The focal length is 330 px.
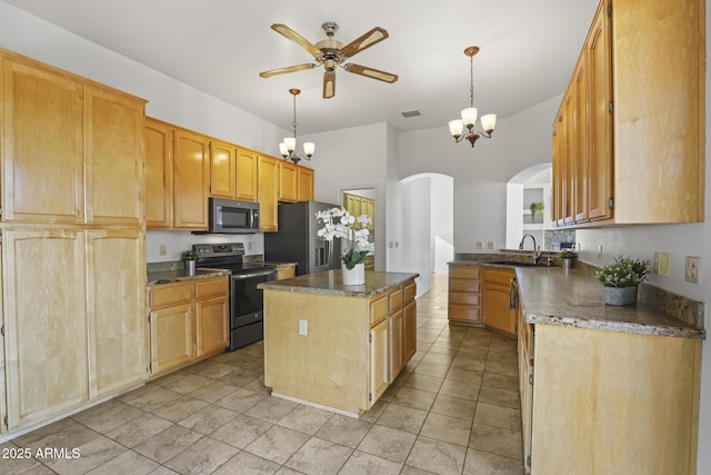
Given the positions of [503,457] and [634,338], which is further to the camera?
[503,457]

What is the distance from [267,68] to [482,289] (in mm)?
3701

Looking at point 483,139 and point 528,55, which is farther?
point 483,139

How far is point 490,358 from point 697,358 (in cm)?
222

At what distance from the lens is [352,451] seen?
6.40 feet

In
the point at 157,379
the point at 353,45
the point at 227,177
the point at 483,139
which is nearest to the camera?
the point at 353,45

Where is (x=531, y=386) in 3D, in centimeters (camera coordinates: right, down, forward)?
(84, 71, 158)

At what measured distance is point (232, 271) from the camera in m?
3.65

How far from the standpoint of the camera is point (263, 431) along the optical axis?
2158 millimetres

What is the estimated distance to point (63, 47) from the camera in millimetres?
2758

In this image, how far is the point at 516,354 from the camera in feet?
11.6

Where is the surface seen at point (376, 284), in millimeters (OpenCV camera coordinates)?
(155, 353, 2514)

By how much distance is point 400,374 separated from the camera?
301cm

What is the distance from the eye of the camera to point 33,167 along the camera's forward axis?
83.7 inches

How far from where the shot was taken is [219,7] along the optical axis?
2457 mm

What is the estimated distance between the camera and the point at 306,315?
7.93ft

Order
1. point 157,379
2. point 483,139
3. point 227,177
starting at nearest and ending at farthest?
1. point 157,379
2. point 227,177
3. point 483,139

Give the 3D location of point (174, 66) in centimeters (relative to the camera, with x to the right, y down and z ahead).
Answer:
(-182, -172, 335)

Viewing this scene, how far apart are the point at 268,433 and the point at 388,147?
4.17 meters

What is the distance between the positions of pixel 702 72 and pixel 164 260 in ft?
13.7

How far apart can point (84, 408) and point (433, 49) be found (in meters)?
4.02

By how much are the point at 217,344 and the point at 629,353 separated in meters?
3.36

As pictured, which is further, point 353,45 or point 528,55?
point 528,55
